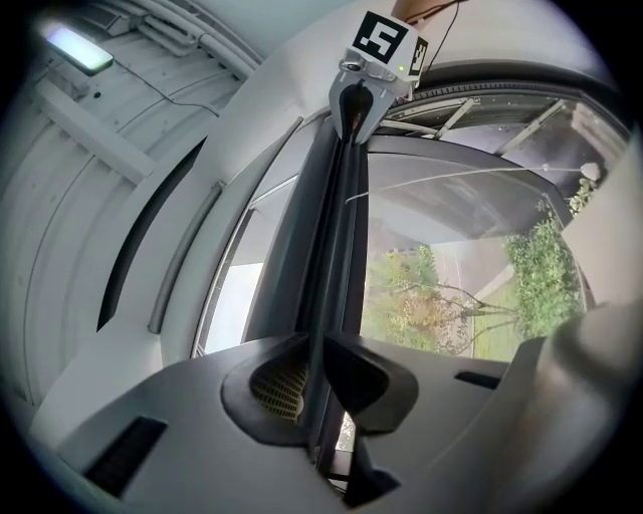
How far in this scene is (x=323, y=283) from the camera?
0.146m

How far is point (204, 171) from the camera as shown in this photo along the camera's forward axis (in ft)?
1.982

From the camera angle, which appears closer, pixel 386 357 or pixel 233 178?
pixel 386 357

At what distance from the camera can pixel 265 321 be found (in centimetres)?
12.9

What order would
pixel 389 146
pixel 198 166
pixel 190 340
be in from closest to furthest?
pixel 190 340 → pixel 389 146 → pixel 198 166

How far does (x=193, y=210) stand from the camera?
1.930 feet

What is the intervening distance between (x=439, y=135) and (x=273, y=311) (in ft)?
1.787

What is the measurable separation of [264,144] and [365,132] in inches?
17.81

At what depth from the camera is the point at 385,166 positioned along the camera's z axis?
1.263 feet

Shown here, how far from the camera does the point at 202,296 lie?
15.0cm

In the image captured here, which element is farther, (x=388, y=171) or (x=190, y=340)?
(x=388, y=171)

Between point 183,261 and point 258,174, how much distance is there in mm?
558

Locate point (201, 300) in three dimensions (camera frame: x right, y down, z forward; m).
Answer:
(-0.138, 0.052, 0.148)

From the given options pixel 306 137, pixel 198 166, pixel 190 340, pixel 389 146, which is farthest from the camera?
pixel 198 166

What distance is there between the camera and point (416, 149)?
321 mm

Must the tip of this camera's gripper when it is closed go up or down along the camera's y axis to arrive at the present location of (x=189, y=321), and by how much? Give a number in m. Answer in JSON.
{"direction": "down", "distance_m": 0.025}

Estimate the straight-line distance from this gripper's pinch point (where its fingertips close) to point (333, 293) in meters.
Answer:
0.037

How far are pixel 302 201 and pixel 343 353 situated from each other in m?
0.167

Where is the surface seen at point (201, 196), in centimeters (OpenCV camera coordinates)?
(-59.1, -30.1, 62.1)

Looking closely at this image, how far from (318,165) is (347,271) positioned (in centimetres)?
17.2

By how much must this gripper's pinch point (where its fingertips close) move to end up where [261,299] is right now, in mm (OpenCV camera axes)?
(-63, -12, 27)

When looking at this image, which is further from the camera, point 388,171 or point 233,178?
point 233,178

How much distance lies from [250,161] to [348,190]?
0.568 meters

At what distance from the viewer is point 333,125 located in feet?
0.940

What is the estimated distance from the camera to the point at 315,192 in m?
0.191

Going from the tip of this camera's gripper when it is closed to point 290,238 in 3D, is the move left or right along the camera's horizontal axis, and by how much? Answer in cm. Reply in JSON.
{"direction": "left", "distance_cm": 3.9}

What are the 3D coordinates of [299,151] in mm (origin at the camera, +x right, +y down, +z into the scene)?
(-66, -351, 446)
